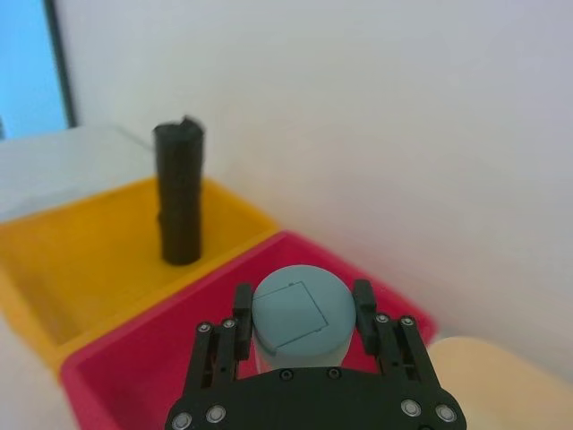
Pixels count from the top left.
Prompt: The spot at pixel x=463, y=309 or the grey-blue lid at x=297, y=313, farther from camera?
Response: The spot at pixel x=463, y=309

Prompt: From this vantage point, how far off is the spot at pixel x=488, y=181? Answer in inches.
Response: 10.1 inches

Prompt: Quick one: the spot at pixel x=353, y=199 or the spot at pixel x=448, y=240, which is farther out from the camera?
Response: The spot at pixel x=353, y=199

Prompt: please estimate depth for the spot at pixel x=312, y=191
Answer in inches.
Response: 15.7 inches

